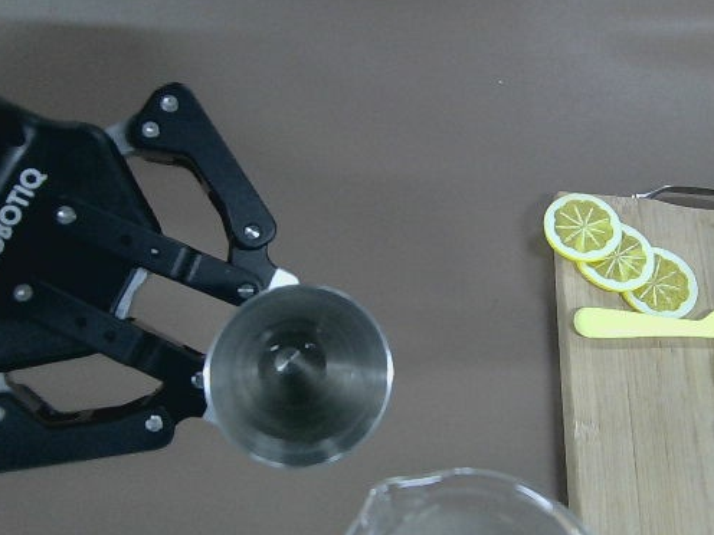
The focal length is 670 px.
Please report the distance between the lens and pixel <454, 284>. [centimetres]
~48.6 centimetres.
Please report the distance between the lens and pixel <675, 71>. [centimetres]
~57.9 centimetres.
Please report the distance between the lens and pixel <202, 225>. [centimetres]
~49.4 centimetres.
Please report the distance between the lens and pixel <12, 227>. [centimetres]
~21.7 centimetres.
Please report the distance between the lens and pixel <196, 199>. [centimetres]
~50.3 centimetres.
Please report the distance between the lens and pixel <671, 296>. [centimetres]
~46.5 centimetres.
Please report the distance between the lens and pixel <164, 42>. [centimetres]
~55.9 centimetres.
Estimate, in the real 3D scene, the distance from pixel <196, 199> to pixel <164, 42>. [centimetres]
~15.0 centimetres.
